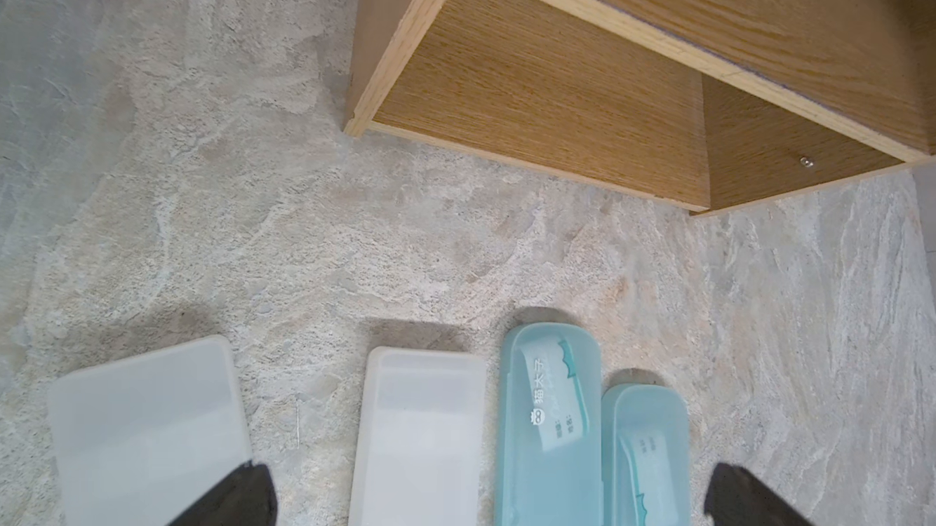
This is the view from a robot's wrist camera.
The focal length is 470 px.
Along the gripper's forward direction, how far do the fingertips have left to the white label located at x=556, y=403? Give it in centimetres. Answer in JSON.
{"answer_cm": 16.0}

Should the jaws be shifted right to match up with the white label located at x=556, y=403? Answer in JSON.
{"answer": true}

